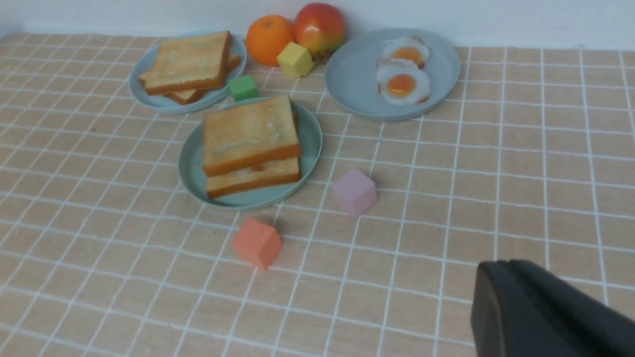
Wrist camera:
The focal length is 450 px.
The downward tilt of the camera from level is 49 degrees.
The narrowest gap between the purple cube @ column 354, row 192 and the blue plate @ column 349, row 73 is 10 cm.
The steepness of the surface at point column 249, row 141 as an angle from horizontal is 6 degrees.
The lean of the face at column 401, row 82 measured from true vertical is 85 degrees.
